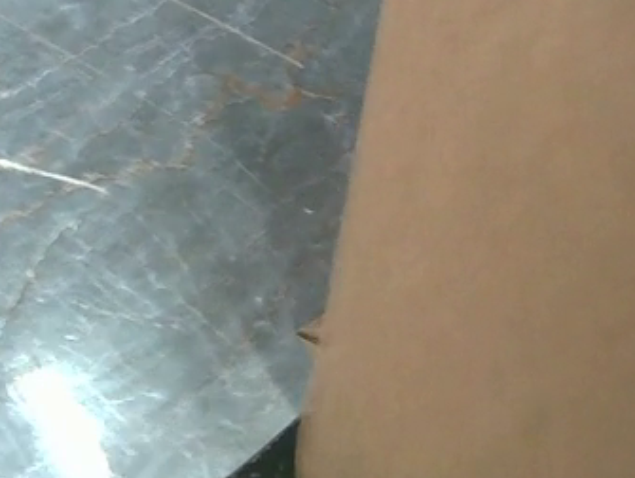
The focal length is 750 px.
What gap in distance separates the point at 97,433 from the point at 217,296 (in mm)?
65

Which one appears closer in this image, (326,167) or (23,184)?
(23,184)

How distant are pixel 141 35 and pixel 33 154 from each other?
5.9 cm

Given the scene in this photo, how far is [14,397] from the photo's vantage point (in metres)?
0.269

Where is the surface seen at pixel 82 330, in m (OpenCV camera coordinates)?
(-0.084, 0.033, 0.275)

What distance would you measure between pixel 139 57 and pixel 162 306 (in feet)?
0.304

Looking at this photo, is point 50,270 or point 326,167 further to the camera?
point 326,167

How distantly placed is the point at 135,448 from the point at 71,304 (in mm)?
58

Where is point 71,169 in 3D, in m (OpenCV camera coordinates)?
(-0.088, -0.025, 0.278)

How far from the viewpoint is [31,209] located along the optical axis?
274 mm

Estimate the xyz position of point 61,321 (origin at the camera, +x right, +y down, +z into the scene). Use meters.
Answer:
(-0.091, 0.030, 0.274)

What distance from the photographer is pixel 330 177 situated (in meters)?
0.295

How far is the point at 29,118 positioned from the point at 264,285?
10.3cm

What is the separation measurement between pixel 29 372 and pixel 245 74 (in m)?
0.135

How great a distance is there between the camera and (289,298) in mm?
289

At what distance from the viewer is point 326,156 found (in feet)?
0.970

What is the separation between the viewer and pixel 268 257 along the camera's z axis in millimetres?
289

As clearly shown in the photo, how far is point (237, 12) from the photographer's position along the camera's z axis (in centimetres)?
29.3

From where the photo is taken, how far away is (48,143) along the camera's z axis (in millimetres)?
277

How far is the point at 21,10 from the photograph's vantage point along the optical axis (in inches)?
10.93
